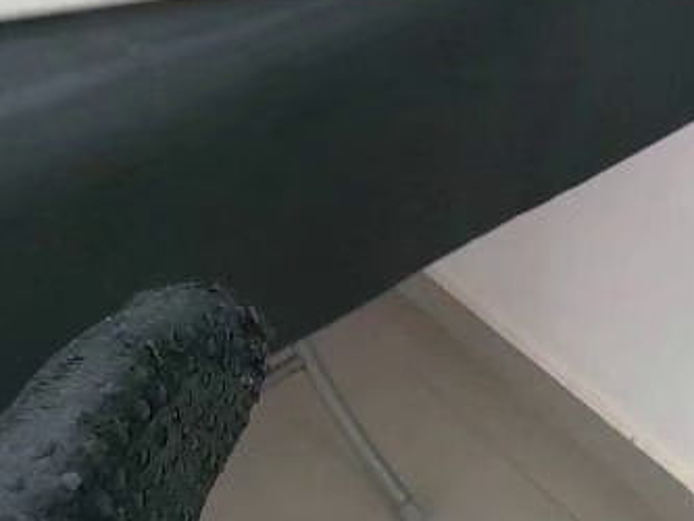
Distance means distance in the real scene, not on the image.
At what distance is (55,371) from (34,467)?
13 millimetres

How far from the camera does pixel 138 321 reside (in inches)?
3.29

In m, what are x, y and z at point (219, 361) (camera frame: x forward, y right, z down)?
(0.092, -0.013, 0.011)

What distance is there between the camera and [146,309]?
0.289ft

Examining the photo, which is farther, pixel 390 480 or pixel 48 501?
pixel 390 480

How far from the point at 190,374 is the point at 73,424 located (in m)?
0.02

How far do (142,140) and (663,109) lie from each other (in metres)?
0.26

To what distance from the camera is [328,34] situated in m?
0.27

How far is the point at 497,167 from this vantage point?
0.34m

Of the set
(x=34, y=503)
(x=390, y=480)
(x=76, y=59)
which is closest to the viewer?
(x=34, y=503)

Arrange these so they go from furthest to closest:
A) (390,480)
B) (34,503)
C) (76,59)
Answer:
(390,480), (76,59), (34,503)

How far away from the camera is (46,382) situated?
7.5cm

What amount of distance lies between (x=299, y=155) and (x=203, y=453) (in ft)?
0.64

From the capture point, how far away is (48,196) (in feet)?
0.77

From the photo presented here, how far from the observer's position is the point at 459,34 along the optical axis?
11.58 inches

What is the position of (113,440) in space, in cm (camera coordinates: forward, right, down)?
(6.9, -1.8, 1.4)

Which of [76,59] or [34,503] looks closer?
[34,503]

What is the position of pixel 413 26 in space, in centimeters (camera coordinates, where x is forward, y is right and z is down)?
(28.2, 2.3, -7.9)

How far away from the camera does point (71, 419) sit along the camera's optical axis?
69 mm

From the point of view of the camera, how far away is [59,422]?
0.07m

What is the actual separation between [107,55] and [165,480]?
0.615ft

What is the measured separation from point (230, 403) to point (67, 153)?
0.15 meters

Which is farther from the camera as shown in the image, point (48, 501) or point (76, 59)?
point (76, 59)
